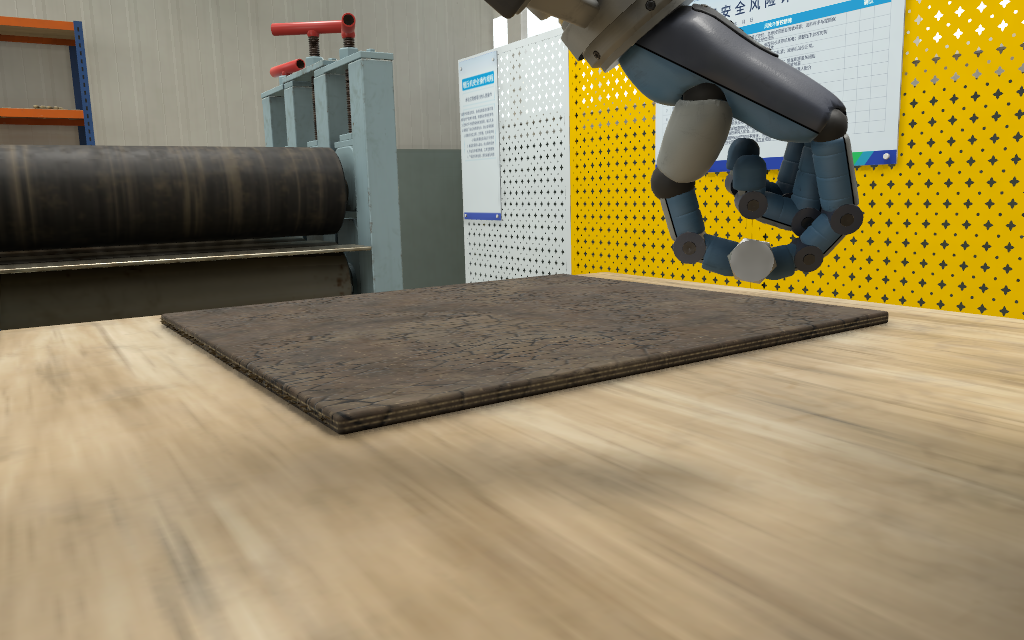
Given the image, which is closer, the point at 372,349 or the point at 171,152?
the point at 372,349

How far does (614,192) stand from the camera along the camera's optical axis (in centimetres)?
296.8

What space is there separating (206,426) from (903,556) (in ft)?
1.210

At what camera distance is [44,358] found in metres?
0.674

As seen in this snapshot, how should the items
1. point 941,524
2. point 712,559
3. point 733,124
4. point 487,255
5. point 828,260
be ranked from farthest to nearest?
point 487,255
point 733,124
point 828,260
point 941,524
point 712,559

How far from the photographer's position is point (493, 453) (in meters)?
0.400

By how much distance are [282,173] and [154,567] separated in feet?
4.568

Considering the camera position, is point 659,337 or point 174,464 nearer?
point 174,464

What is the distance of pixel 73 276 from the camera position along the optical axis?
1.418 m

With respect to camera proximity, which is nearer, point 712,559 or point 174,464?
point 712,559

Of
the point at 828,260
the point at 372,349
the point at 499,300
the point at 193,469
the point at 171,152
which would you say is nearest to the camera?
the point at 193,469

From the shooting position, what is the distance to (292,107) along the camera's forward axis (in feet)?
6.479

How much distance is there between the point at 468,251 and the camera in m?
3.979

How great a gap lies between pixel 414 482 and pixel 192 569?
107 millimetres

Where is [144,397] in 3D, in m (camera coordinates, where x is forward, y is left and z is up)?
(0.532, 0.251, -0.053)

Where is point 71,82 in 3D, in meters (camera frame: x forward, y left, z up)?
(4.271, 2.414, 1.301)

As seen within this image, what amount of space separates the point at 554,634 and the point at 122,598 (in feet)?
0.483

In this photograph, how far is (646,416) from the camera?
0.458 m

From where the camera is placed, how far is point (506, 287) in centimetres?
99.2

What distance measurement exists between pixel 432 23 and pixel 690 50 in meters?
5.448

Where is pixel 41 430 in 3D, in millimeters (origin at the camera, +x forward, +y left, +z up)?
(461, 278, -65)

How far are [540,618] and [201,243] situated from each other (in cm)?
174.5

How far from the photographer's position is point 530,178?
11.271 ft
